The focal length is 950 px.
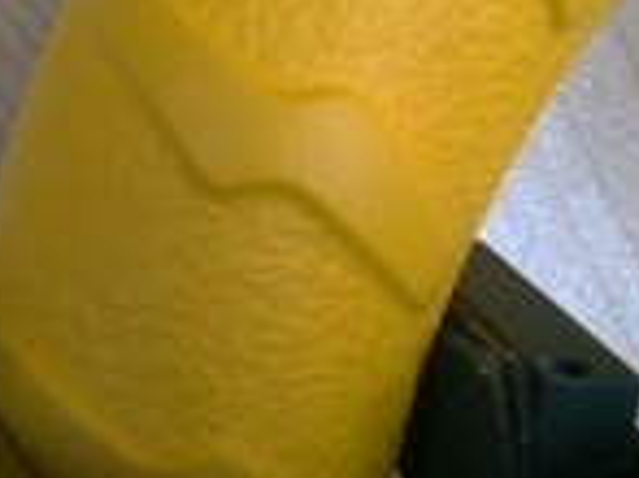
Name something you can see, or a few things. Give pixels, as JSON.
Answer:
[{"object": "yellow ring", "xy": [254, 193]}]

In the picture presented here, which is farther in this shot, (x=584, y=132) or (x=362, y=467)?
(x=584, y=132)

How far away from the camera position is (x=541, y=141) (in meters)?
0.114

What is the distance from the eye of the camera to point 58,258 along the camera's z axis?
6.3cm

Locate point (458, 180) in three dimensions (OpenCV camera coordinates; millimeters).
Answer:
(9, -4, 67)

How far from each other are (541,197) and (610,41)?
18 mm

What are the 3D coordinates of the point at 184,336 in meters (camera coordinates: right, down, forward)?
(-0.009, 0.006, 0.062)

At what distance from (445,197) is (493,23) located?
12 mm

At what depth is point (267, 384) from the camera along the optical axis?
0.064 meters

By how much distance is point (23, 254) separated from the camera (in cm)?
6.5

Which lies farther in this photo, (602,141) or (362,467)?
(602,141)

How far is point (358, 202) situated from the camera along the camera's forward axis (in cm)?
6.3

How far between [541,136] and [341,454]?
57 millimetres

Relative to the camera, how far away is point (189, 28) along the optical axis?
60 mm

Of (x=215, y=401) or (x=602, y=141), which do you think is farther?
(x=602, y=141)

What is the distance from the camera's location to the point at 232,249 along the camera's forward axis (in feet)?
0.202

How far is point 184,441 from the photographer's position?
63 millimetres
